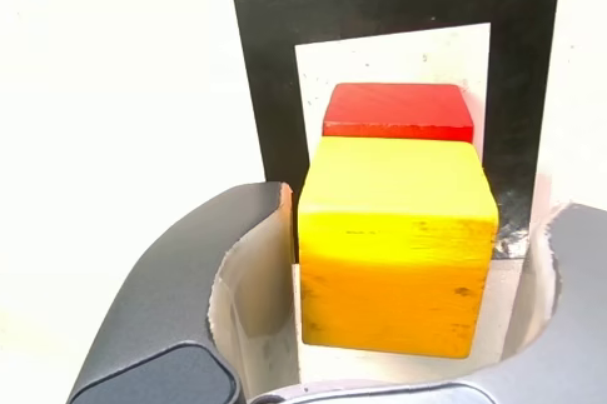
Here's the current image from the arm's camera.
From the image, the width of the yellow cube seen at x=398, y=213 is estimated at 37 mm.
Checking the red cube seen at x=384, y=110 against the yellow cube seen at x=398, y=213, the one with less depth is the yellow cube.
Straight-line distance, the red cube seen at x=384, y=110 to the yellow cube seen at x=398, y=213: 53 mm.
